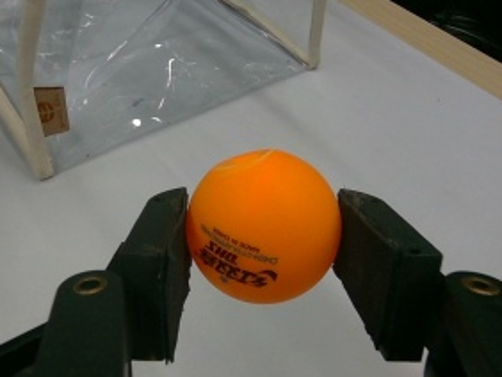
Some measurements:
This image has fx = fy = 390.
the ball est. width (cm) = 3.3
